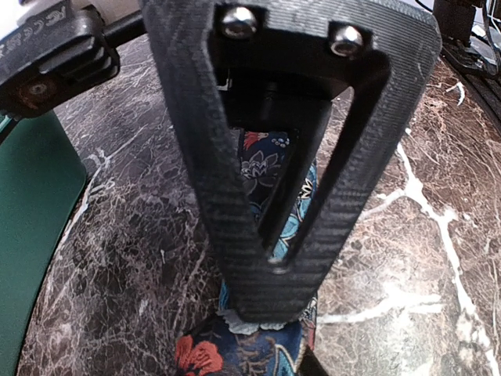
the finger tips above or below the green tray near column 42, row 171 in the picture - below
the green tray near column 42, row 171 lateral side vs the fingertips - left
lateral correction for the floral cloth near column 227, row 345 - 0.7 centimetres left
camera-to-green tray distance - 13.0 centimetres
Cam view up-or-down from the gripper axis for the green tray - up
